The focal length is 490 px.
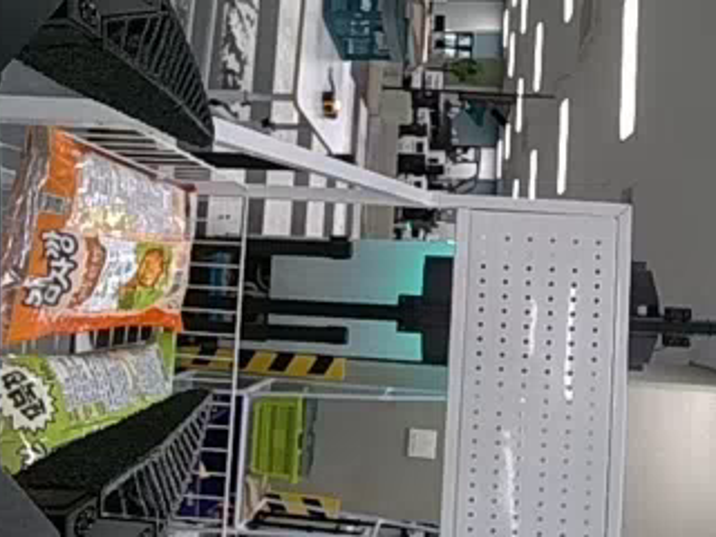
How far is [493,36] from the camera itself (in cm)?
651.8

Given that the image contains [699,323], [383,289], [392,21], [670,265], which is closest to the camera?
[699,323]

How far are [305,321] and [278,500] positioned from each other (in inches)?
32.47

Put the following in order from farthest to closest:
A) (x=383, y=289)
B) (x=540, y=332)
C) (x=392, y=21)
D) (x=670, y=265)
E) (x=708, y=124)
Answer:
(x=670, y=265)
(x=708, y=124)
(x=383, y=289)
(x=392, y=21)
(x=540, y=332)

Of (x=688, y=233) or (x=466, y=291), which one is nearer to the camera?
(x=466, y=291)

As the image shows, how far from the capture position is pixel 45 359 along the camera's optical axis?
1.308 ft

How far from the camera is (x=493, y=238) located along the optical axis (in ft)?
1.732

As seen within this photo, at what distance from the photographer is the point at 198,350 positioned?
2238 millimetres

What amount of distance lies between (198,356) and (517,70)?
19.304 ft

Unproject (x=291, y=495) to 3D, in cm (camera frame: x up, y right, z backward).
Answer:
(-103.8, -29.5, -224.9)

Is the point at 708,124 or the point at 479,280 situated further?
the point at 708,124

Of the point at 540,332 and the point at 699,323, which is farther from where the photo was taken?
the point at 699,323

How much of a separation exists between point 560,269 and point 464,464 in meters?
0.239

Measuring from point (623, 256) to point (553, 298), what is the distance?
92 mm

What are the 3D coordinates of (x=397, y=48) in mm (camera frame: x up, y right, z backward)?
(806, 147, -1755)

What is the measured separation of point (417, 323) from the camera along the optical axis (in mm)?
1430

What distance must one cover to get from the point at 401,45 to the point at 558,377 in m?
1.565

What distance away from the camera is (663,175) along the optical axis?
9.874 ft

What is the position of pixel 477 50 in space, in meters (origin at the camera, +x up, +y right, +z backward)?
(3.051, 1.680, -6.600)

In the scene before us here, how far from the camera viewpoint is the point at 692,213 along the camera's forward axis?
263.9 cm

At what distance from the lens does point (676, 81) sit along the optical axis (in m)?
2.920

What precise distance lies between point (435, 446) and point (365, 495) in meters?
0.384

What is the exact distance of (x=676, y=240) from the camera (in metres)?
2.788
